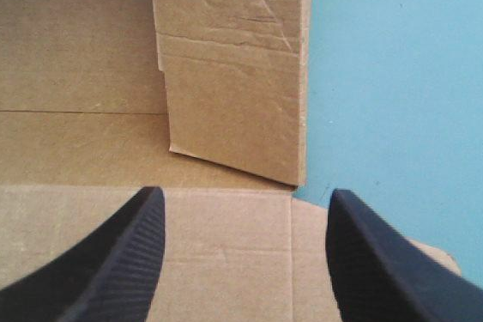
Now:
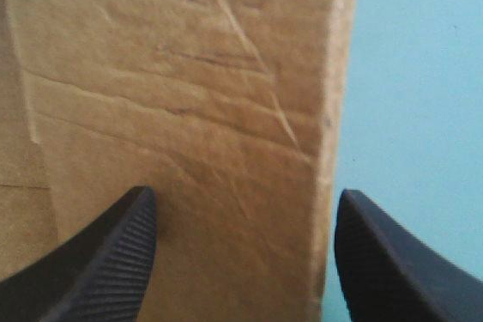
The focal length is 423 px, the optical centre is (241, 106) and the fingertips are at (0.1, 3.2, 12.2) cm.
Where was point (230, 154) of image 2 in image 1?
[263, 59]
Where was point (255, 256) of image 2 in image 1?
[275, 104]
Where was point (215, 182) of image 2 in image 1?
[256, 73]
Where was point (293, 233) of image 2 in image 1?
[292, 89]
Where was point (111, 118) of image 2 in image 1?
[205, 51]
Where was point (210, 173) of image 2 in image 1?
[254, 70]
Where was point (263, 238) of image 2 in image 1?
[279, 94]
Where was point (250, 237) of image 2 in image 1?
[273, 95]
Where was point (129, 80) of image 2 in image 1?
[215, 32]
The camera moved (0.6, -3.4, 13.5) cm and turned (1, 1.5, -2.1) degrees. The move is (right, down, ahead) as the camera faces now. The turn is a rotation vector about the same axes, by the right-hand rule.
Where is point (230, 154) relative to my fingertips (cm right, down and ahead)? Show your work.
Match in image 1: (263, 59)
Lens distortion: small
With the camera's turn undone = (263, 59) rotated by (-1, -1.5, 2.1) degrees = (253, 67)
Parallax in y = 67 - 154 = -87 px
Pixels from centre = 67 - 106 = -39 px
Depth = (focal length * move down - pixels from centre * move ahead) / parallax = (423 * (-3.4) - (-39) * 13.5) / (-87) = (-1438.2 - (-526.5)) / (-87) = -911.7 / (-87) = 10.5 cm
Right of the camera = (x - centre x) * depth / focal length = (230 - 241) * 10.5 / 423 = -0.3 cm
Down from the camera = (y - centre y) * depth / focal length = (154 - 106) * 10.5 / 423 = 1.2 cm
Offset = (right, down, depth) - fingertips = (-0.3, 1.2, 10.5) - (0.1, 3.2, 12.2) = (-0.4, -2.0, -1.7) cm
Between the fingers? no
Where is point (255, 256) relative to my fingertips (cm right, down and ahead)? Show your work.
Match in image 1: (275, 104)
Lens distortion: small
With the camera's turn undone = (275, 104) rotated by (-1, -1.5, 2.1) degrees = (264, 112)
Parallax in y = 112 - 256 = -144 px
Pixels from centre = 112 - 106 = 6 px
Depth = (focal length * move down - pixels from centre * move ahead) / parallax = (423 * (-3.4) - 6 * 13.5) / (-144) = (-1438.2 - 81) / (-144) = -1519.2 / (-144) = 10.6 cm
Right of the camera = (x - centre x) * depth / focal length = (255 - 241) * 10.6 / 423 = 0.4 cm
Down from the camera = (y - centre y) * depth / focal length = (256 - 106) * 10.6 / 423 = 3.8 cm
Offset = (right, down, depth) - fingertips = (0.4, 3.8, 10.6) - (0.1, 3.2, 12.2) = (0.3, 0.6, -1.6) cm
Between the fingers? yes
